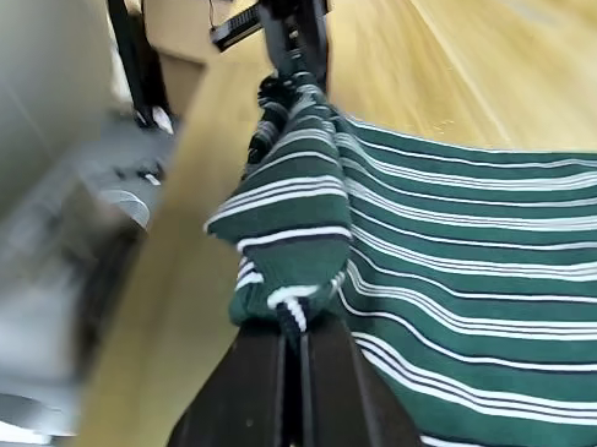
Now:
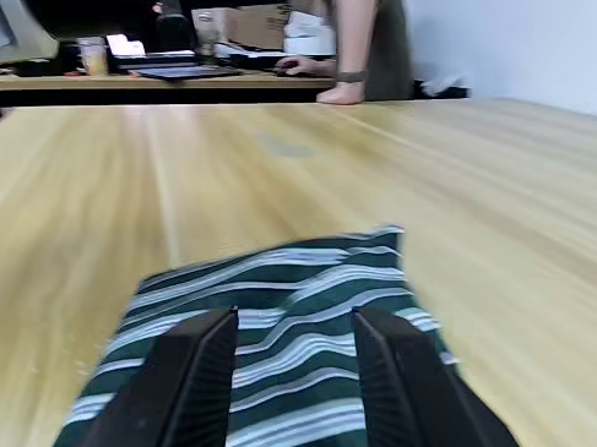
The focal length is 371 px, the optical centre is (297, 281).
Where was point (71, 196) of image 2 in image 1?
[363, 23]
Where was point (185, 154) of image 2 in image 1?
[440, 2]
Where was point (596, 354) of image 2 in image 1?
out of view
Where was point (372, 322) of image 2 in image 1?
on the gripper
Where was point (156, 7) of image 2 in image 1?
out of view
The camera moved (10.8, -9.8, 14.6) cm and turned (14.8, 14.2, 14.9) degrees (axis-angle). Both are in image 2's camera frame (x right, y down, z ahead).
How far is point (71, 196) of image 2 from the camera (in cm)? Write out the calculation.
In image 1: (363, 23)
Lens distortion: small
With the camera's turn undone = (363, 23) rotated by (-14.8, -14.2, -14.9) degrees = (220, 148)
Shift in x = 220 - 71 = 149 px
Pixels from centre = 220 - 297 = -77 px
Depth = (focal length * move right - pixels from centre * move ahead) / shift = (371 * 10.8 - (-77) * 14.6) / 149 = (4006.8 - (-1124.2)) / 149 = 5131 / 149 = 34.4 cm
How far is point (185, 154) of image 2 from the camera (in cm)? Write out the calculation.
In image 1: (440, 2)
Lens distortion: small
With the camera's turn undone = (440, 2) rotated by (-14.8, -14.2, -14.9) degrees = (279, 126)
Shift in x = 279 - 185 = 94 px
Pixels from centre = 279 - 297 = -18 px
Depth = (focal length * move right - pixels from centre * move ahead) / shift = (371 * 10.8 - (-18) * 14.6) / 94 = (4006.8 - (-262.8)) / 94 = 4269.6 / 94 = 45.4 cm
